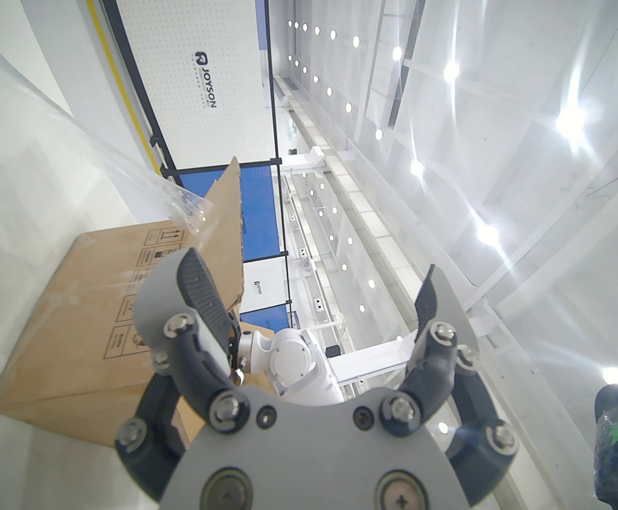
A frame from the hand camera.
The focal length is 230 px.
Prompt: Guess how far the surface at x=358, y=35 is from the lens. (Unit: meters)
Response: 8.34

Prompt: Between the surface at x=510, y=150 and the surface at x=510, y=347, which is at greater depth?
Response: surface at x=510, y=347

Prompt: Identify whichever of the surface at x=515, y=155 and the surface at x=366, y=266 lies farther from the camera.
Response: surface at x=366, y=266

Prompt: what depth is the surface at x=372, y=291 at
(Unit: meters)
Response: 8.77

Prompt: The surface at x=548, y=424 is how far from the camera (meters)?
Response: 4.81

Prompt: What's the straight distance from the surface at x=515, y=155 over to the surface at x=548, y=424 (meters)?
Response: 6.44

